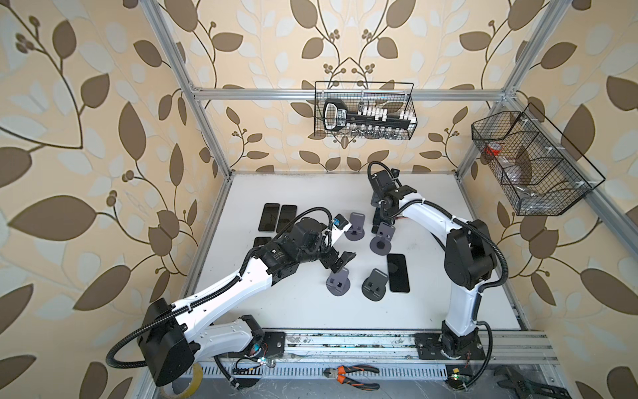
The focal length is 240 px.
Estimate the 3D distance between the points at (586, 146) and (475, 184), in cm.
52.8
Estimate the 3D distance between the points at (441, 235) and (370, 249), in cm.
43.7
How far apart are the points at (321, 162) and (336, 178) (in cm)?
10.8
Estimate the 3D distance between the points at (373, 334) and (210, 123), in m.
1.046
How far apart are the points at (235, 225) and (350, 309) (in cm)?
57.9
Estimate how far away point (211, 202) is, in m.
1.172
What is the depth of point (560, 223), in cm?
72.3
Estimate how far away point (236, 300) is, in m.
0.476
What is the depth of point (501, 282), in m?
0.481
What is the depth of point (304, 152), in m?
1.178
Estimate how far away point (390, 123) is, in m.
0.839
